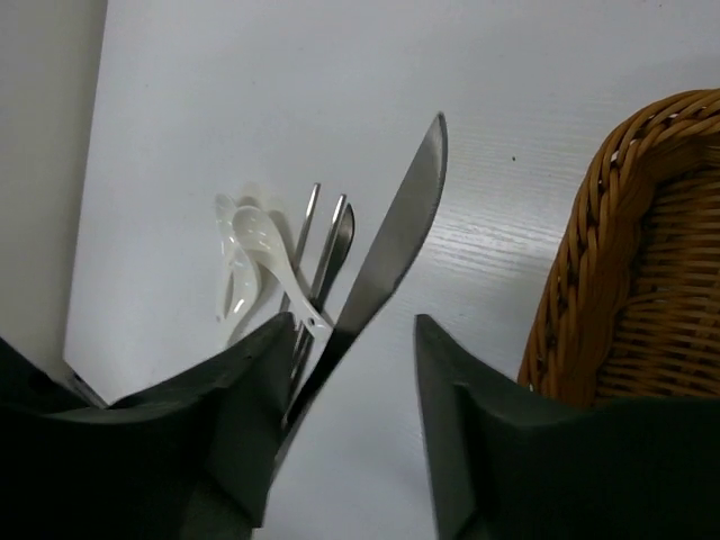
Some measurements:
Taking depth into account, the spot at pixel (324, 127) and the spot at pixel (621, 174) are 23.9 cm apart.
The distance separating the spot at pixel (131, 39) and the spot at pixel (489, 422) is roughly 68.8 cm.
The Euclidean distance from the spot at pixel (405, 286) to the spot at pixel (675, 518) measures 27.4 cm.
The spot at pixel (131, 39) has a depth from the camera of 57.3 cm.
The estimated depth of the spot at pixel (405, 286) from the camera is 30.2 cm.
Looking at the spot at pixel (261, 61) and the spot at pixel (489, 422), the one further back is the spot at pixel (261, 61).
